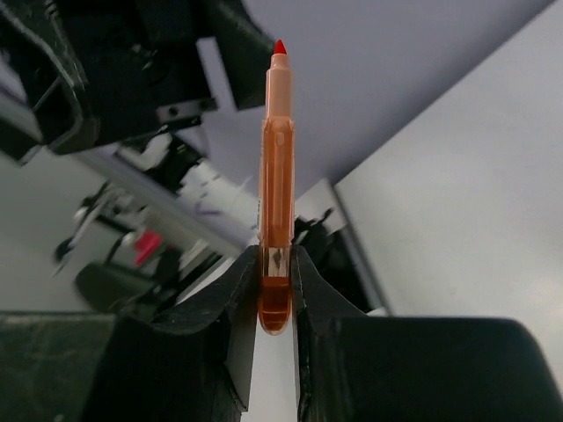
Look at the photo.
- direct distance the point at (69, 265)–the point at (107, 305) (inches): 16
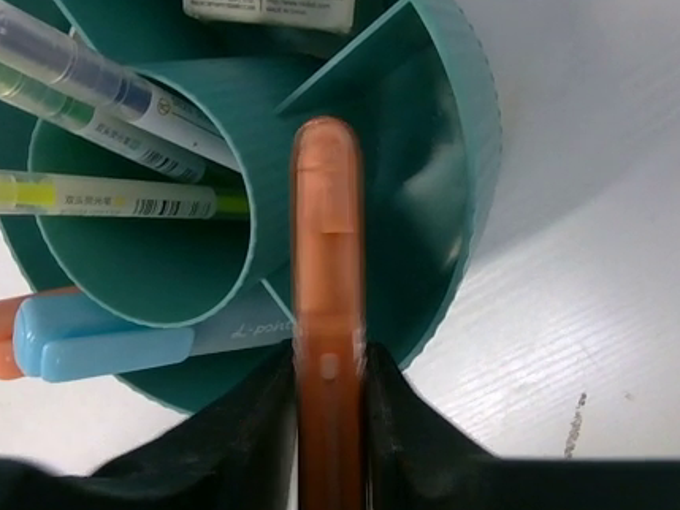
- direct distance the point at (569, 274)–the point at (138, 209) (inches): 6
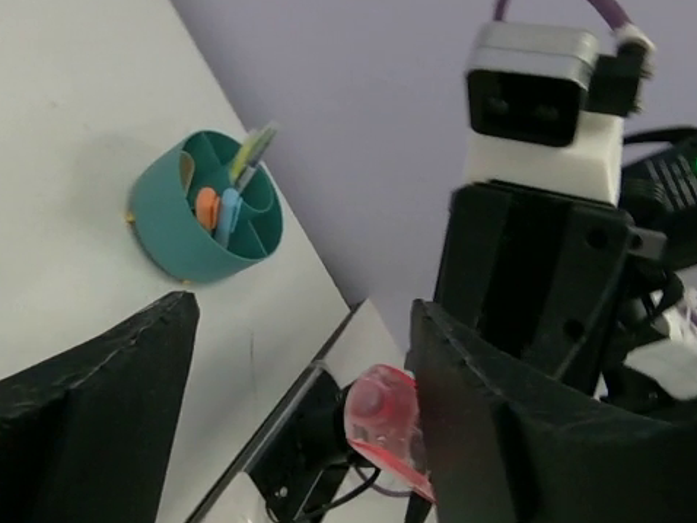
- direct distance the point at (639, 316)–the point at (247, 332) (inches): 17
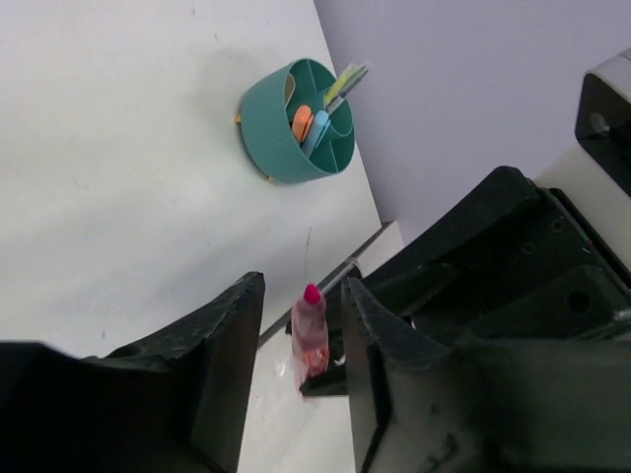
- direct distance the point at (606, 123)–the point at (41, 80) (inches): 16
